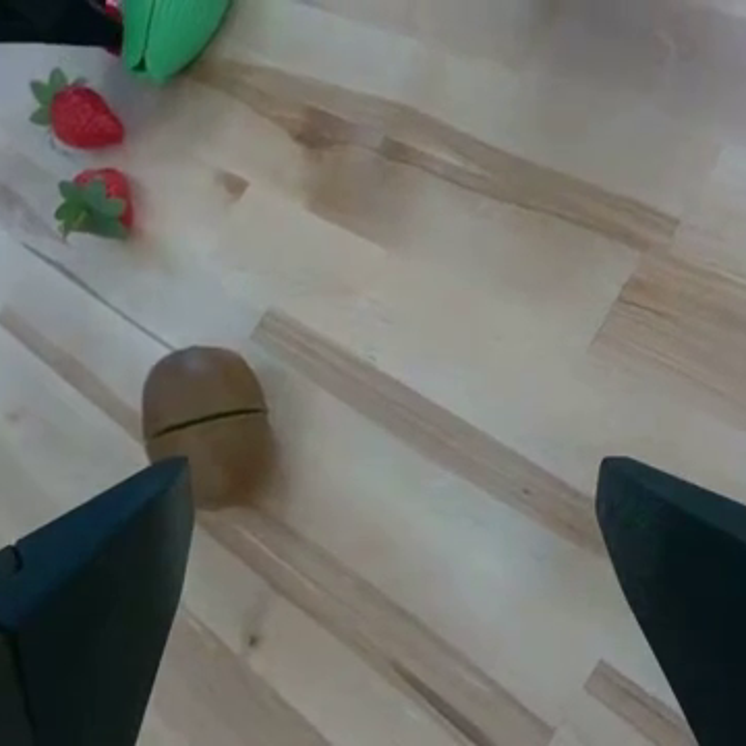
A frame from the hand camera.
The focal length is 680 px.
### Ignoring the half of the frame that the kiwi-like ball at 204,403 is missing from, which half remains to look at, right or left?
left

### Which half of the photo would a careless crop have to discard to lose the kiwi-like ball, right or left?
left

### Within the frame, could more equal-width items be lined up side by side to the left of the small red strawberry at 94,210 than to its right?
no

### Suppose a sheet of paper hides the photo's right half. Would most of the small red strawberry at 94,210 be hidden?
no

